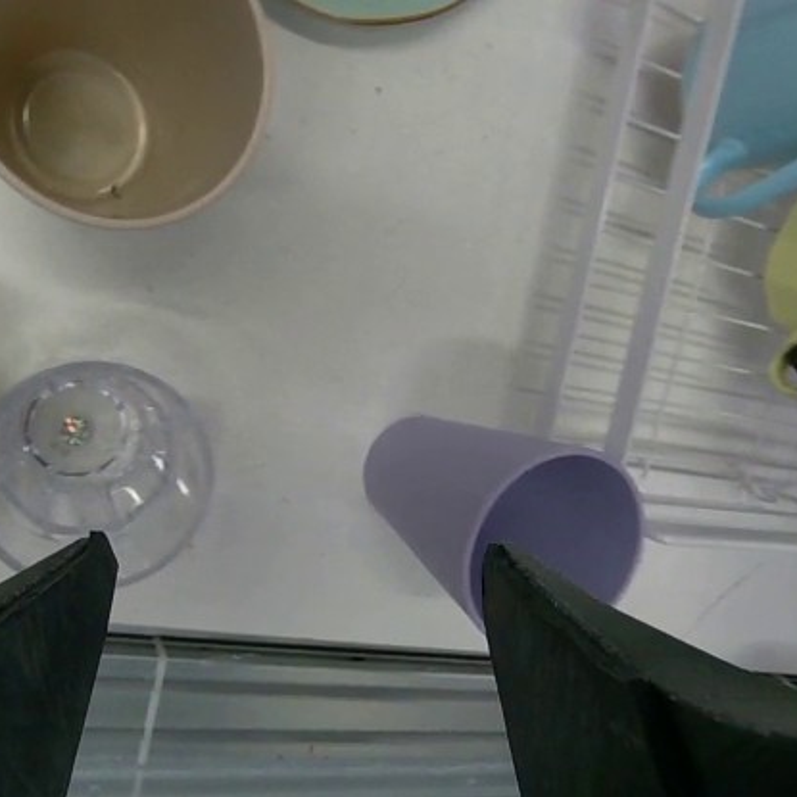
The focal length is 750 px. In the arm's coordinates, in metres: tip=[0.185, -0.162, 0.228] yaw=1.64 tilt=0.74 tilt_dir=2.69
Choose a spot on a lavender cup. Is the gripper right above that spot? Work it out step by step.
Lavender cup: pixel (511, 525)
Spot straight below the gripper: (118, 389)
Offset right in the picture ≈ 0.175 m
Offset up in the picture ≈ -0.067 m
Picture right, in the arm's axes = (cos(yaw), sin(yaw)) = (cos(1.64), sin(1.64)) = (-0.069, 0.998)
Picture up, in the arm's axes = (-sin(yaw), cos(yaw)) = (-0.998, -0.069)
Move = offset right × picture right + offset up × picture up = 0.175 × (-0.069, 0.998) + (-0.067) × (-0.998, -0.069) = (0.055, 0.179) m
New position = tip + move = (0.185, -0.162) + (0.055, 0.179) = (0.240, 0.017) m
Length of the move = √(0.055² + 0.179²) = 0.187 m
Lined up (within 0.02 m)? 0.187 ≥ 0.02, so no
